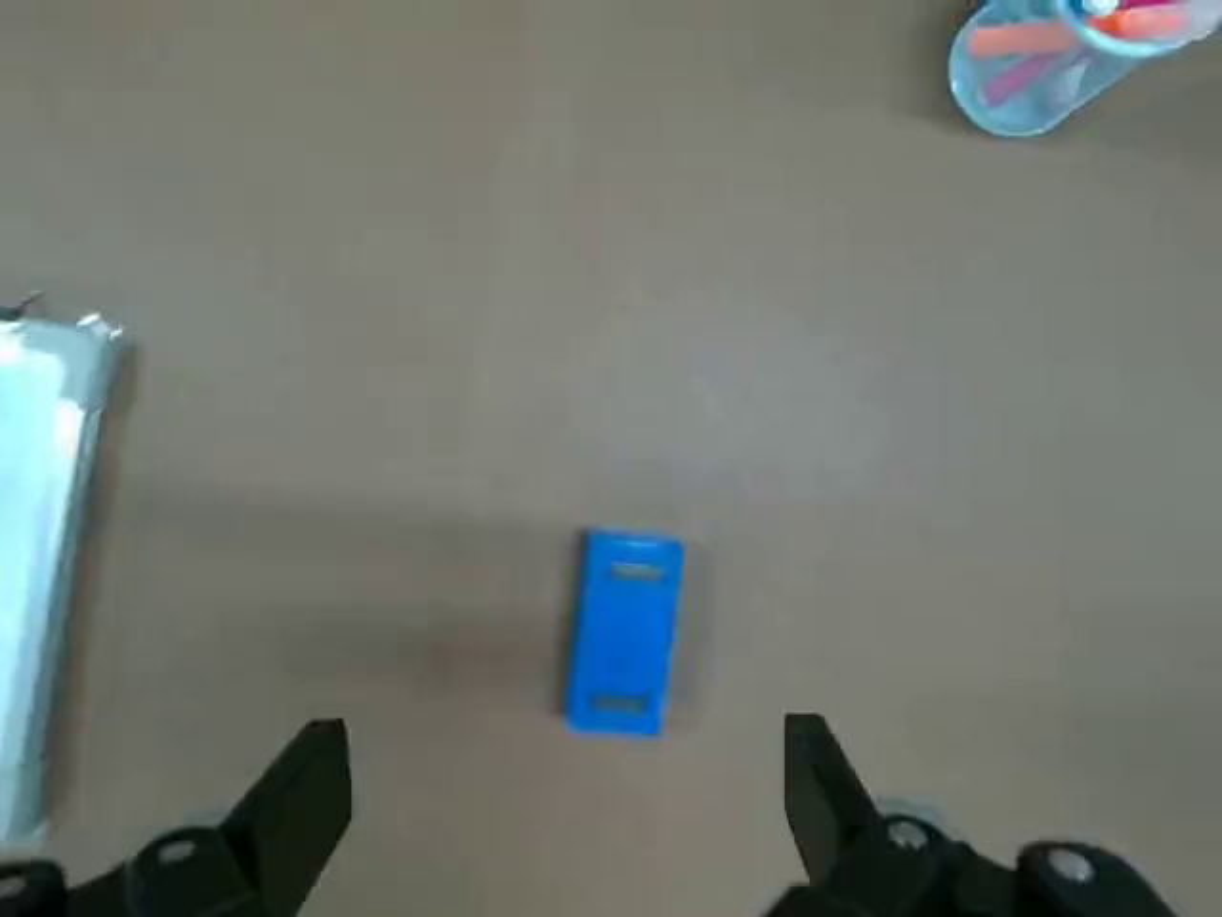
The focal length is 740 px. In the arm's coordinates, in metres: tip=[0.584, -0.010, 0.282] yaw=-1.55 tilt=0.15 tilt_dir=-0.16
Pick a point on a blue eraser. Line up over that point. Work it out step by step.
Blue eraser: at (631, 572)
Where the gripper would land: (587, 578)
Offset right in the image ≈ 0.023 m
Offset up in the image ≈ 0.004 m
Image right, in the arm's axes = (cos(yaw), sin(yaw)) = (cos(-1.55), sin(-1.55)) = (0.021, -1.000)
Image up, in the arm's axes = (-sin(yaw), cos(yaw)) = (1.000, 0.021)
Move = offset right × image right + offset up × image up = 0.023 × (0.021, -1.000) + 0.004 × (1.000, 0.021) = (0.004, -0.023) m
Goal = tip + move = (0.584, -0.010) + (0.004, -0.023) = (0.588, -0.033) m
Distance to move = √(0.004² + (-0.023)²) = 0.023 m
Lined up before the move (within 0.02 m)? 0.023 ≥ 0.02, so no
